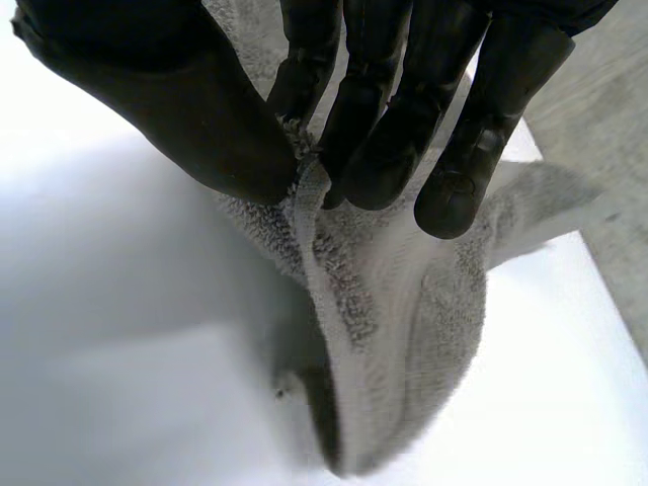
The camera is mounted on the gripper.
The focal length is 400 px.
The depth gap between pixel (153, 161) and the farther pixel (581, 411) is 6.4 inches.
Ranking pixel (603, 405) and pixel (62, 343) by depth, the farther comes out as pixel (603, 405).
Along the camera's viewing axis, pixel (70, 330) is 4.9 inches out.
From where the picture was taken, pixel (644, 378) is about 18.8 inches away.
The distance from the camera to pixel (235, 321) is 6.2 inches.
